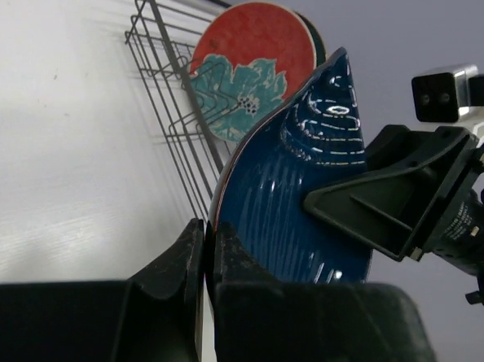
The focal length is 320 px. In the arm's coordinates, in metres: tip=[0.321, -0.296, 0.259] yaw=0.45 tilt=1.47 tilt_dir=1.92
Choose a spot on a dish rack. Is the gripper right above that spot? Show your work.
Dish rack: pixel (171, 89)
Where the gripper would land: (38, 302)
Gap right in the image ≈ 0.104 m
Gap up in the image ≈ 0.354 m
Image right, in the arm's axes = (cos(yaw), sin(yaw)) = (cos(0.45), sin(0.45)) = (0.900, 0.435)
Image up, in the arm's axes = (-sin(yaw), cos(yaw)) = (-0.435, 0.900)
Move = gap right · image right + gap up · image up = 0.104 · (0.900, 0.435) + 0.354 · (-0.435, 0.900) = (-0.060, 0.364) m
New position = tip + move = (0.321, -0.296) + (-0.060, 0.364) = (0.261, 0.068) m
Distance to move = √((-0.060)² + 0.364²) = 0.369 m
Lined up (within 0.02 m)? 0.369 ≥ 0.02, so no
